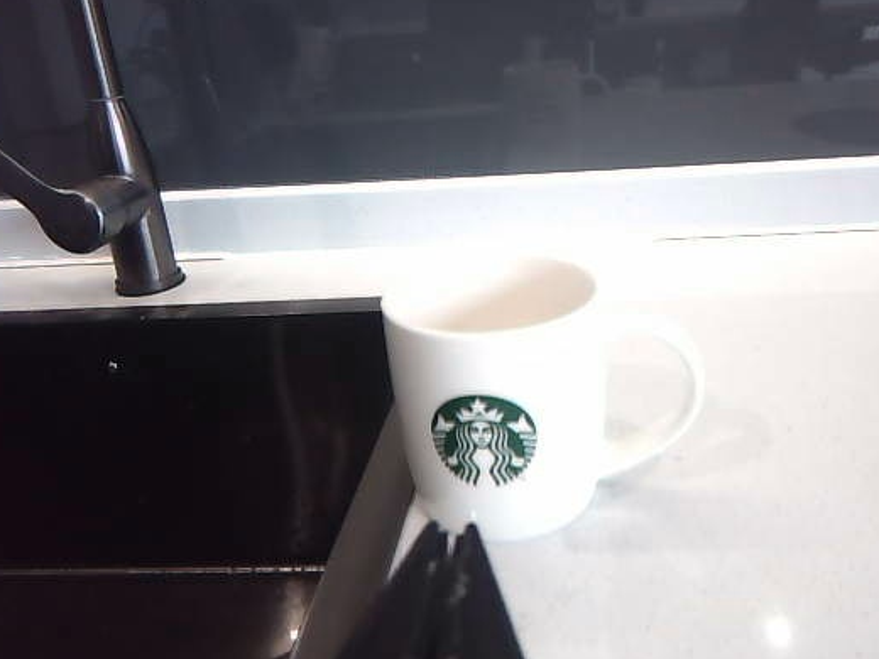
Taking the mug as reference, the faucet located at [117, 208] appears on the left side in the photo.
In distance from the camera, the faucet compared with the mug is farther.
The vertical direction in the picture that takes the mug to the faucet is up.
